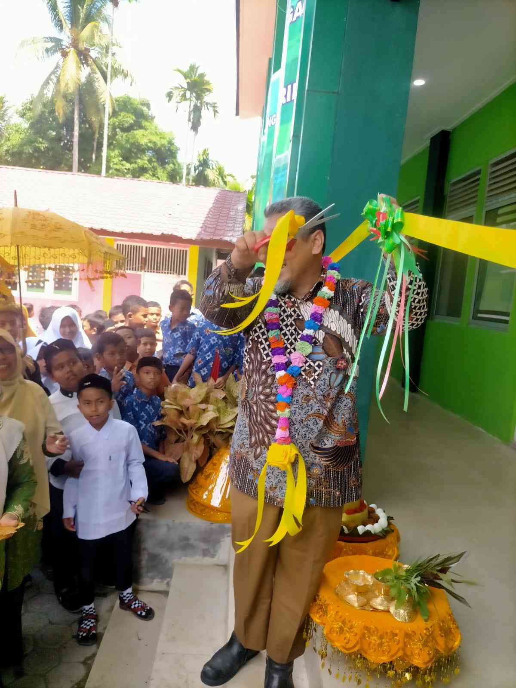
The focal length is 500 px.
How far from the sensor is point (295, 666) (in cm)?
189

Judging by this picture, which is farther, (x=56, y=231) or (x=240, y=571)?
(x=56, y=231)

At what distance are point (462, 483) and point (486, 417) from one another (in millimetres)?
1655

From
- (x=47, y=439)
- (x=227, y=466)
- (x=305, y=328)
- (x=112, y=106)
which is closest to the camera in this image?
(x=305, y=328)

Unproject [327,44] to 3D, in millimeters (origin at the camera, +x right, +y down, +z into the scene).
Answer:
(363, -1567, 2600)

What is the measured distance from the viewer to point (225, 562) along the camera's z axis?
112 inches

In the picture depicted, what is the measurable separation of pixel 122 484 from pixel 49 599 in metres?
0.82

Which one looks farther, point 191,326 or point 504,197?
point 504,197

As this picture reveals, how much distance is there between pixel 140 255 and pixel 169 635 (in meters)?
7.77

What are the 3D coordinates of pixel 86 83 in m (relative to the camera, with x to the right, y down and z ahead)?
(-8.69, -13.20, 25.14)

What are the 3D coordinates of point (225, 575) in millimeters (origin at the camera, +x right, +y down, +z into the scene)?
(-180, 1287, 2762)

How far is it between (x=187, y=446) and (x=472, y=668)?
189 centimetres

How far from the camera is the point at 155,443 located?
3.21 m

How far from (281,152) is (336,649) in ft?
9.12

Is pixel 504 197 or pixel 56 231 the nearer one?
pixel 56 231

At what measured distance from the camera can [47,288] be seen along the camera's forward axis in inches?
352

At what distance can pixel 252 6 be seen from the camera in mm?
5402

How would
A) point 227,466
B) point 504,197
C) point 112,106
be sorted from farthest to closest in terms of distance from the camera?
point 112,106 → point 504,197 → point 227,466

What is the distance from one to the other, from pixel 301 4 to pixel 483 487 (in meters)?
3.36

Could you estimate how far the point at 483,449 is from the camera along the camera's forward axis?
436 cm

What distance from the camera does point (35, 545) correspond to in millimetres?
2154

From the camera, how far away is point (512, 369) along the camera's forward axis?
15.0 ft

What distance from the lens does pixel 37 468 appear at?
7.41 ft
